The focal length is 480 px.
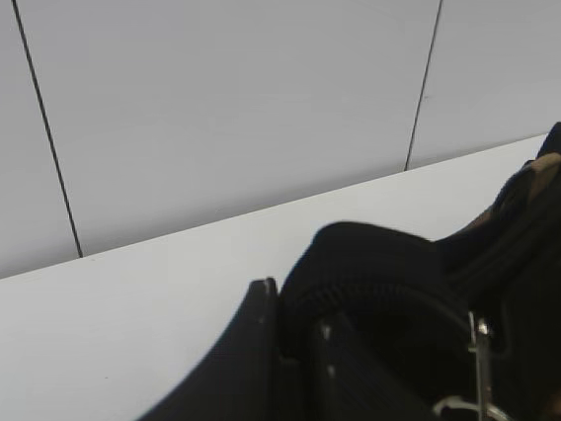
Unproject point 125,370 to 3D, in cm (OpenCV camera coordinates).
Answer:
(-11.2, 11.6, 36.1)

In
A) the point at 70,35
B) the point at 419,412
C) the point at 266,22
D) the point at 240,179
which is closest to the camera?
the point at 419,412

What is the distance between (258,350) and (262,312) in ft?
0.045

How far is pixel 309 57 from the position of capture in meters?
0.458

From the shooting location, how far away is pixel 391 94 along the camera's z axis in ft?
1.725

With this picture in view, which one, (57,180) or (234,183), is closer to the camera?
(57,180)

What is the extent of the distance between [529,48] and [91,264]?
1.745 ft

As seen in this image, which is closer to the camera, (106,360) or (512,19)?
(106,360)

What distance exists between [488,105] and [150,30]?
41.2cm

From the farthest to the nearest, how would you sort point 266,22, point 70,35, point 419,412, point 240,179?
point 240,179 → point 266,22 → point 70,35 → point 419,412

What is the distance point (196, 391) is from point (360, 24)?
0.446 meters

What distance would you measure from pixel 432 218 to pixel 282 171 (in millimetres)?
164

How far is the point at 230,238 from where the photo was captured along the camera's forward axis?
0.477m

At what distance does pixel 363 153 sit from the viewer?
56.1cm

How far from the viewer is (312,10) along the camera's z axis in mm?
432

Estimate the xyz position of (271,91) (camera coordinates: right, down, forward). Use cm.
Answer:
(-0.9, -11.4, 46.2)

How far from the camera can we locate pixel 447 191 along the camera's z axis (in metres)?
0.549

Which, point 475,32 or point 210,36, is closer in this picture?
point 210,36

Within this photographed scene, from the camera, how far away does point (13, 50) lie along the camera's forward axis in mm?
353

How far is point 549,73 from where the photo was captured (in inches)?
23.67

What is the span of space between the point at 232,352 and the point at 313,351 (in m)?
0.015

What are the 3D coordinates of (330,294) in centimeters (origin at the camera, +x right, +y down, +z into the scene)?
(1.0, 1.6, 9.5)

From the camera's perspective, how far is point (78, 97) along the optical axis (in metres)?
0.391
